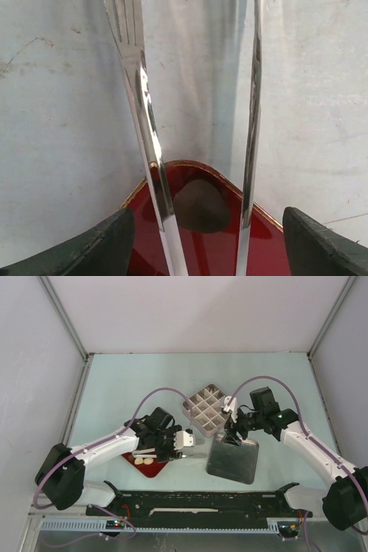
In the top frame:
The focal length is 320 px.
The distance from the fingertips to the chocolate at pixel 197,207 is one inch.
